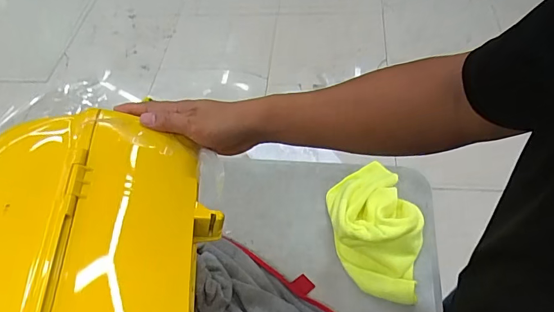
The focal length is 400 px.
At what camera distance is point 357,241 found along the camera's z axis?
63.3cm

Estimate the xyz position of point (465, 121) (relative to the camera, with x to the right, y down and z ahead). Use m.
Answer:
(0.184, -0.033, 0.394)

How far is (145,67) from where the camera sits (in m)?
2.302

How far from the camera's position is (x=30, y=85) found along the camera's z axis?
2.309 meters

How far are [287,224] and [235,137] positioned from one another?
12.36 inches

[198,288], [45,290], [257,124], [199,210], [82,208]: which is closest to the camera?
[45,290]

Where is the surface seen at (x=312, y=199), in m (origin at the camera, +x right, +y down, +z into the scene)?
(0.068, 0.081, 0.750)

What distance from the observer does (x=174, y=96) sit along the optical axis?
78.43 inches

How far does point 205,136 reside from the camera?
43.8cm

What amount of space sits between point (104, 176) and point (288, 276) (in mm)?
376

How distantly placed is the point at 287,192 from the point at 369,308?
0.255m

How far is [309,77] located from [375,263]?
135.6 centimetres

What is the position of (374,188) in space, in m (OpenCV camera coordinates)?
(0.168, 0.056, 0.686)

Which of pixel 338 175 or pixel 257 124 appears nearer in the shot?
pixel 257 124

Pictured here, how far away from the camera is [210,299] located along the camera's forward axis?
61.5 centimetres

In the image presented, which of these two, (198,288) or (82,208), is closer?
(82,208)

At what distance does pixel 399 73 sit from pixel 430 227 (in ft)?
1.245

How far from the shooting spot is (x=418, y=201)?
2.369 ft

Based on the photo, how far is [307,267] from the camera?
0.673m

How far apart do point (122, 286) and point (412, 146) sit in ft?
1.037

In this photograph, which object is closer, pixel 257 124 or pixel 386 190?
pixel 257 124

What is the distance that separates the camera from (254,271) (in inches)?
26.06

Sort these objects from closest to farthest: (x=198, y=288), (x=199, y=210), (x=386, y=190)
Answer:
(x=199, y=210)
(x=198, y=288)
(x=386, y=190)
